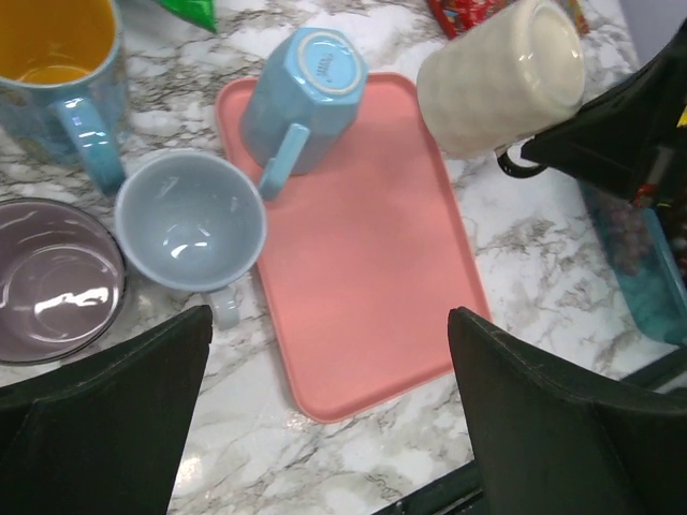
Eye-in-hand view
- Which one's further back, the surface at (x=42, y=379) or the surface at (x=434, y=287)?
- The more distant is the surface at (x=434, y=287).
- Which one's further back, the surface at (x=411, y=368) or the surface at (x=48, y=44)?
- The more distant is the surface at (x=411, y=368).
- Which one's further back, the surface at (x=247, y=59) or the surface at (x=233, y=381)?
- The more distant is the surface at (x=247, y=59).
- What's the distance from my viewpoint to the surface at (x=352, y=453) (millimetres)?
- 363 mm or so.
